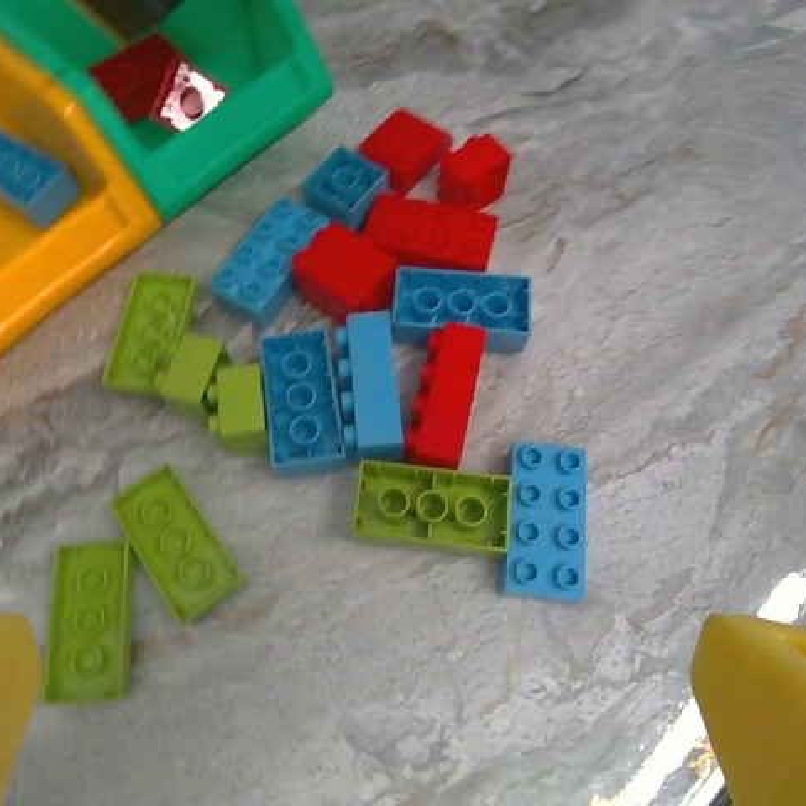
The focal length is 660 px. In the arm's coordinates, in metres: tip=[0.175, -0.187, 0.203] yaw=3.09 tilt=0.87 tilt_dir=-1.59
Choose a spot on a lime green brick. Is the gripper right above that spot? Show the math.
Lime green brick: at (235, 395)
Where the gripper would land: (383, 683)
Gap right in the picture ~ -0.061 m
Gap up in the picture ~ 0.114 m
Picture right, in the arm's axes = (cos(yaw), sin(yaw)) = (cos(3.09), sin(3.09)) = (-0.999, 0.052)
Picture up, in the arm's axes = (-sin(yaw), cos(yaw)) = (-0.052, -0.999)
Move = gap right * picture right + gap up * picture up = -0.061 * (-0.999, 0.052) + 0.114 * (-0.052, -0.999) = (0.055, -0.117) m
New position = tip + move = (0.175, -0.187) + (0.055, -0.117) = (0.230, -0.304) m
Length of the move = sqrt(0.055**2 + (-0.117)**2) = 0.129 m
Lined up (within 0.02 m)? 0.129 >= 0.02, so no
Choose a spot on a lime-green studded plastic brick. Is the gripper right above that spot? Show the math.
Lime-green studded plastic brick: at (190, 566)
Where the gripper would land: (383, 683)
Gap right in the picture ~ -0.080 m
Gap up in the picture ~ 0.045 m
Picture right, in the arm's axes = (cos(yaw), sin(yaw)) = (cos(3.09), sin(3.09)) = (-0.999, 0.052)
Picture up, in the arm's axes = (-sin(yaw), cos(yaw)) = (-0.052, -0.999)
Move = gap right * picture right + gap up * picture up = -0.080 * (-0.999, 0.052) + 0.045 * (-0.052, -0.999) = (0.078, -0.049) m
New position = tip + move = (0.175, -0.187) + (0.078, -0.049) = (0.253, -0.236) m
Length of the move = sqrt(0.078**2 + (-0.049)**2) = 0.092 m
Lined up (within 0.02 m)? 0.092 >= 0.02, so no
